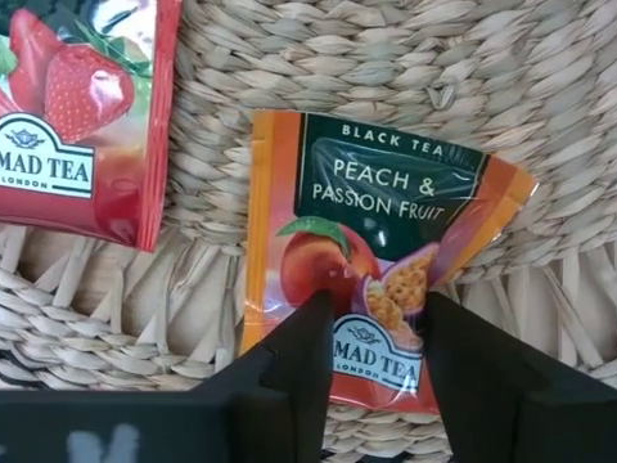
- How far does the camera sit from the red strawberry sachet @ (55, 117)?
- Approximately 10.2 centimetres.
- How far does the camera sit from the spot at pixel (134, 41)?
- Approximately 9.8 centimetres.
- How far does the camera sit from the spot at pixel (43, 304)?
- Approximately 11.7 centimetres.
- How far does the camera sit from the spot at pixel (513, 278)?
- Approximately 10.5 centimetres.
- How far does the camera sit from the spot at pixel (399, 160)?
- Approximately 9.5 centimetres.
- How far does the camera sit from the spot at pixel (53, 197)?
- Approximately 10.6 centimetres.
